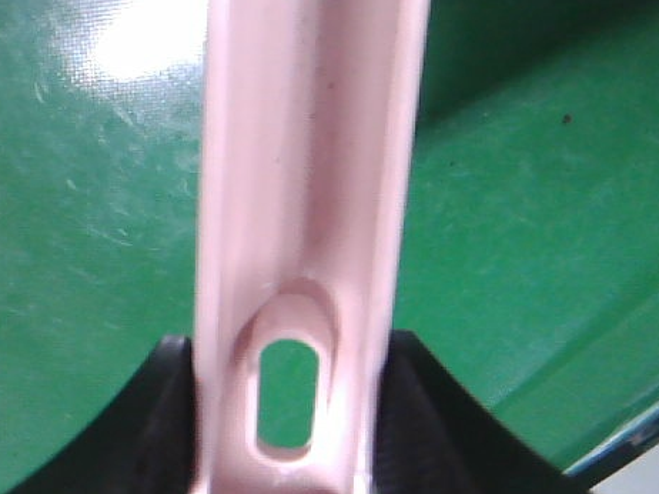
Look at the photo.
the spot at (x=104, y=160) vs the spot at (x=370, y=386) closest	spot at (x=370, y=386)
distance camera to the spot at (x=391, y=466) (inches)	3.1
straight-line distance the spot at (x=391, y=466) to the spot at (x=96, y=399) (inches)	8.1
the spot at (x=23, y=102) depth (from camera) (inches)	7.4
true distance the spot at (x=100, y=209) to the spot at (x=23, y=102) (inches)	1.5
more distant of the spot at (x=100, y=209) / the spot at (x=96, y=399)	spot at (x=96, y=399)
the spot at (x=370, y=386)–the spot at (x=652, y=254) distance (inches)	4.8
